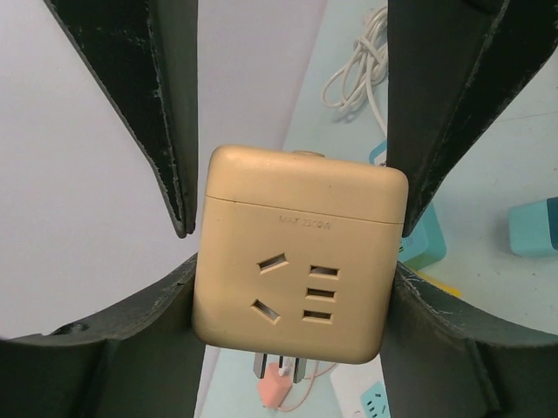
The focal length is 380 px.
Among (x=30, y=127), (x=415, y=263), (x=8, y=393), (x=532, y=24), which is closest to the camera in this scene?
(x=8, y=393)

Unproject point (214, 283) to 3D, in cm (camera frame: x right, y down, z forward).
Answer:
(-1.7, 2.0, 10.3)

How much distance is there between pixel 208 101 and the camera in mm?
678

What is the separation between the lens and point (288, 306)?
102 millimetres

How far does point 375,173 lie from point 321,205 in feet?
0.055

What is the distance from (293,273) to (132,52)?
0.065m

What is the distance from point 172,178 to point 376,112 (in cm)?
44.6

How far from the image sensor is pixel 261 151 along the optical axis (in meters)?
0.100

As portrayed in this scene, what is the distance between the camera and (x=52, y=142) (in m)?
0.576

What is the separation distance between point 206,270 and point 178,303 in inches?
0.44

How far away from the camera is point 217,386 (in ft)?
2.277

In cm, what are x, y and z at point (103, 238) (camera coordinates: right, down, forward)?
(-28.3, 4.7, 62.0)

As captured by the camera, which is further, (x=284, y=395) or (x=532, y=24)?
(x=284, y=395)

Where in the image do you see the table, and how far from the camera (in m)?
(545, 228), 0.275 m

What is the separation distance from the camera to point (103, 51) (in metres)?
0.084

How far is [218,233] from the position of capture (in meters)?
0.101

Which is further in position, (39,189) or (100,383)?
(39,189)

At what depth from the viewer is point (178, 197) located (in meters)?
0.112
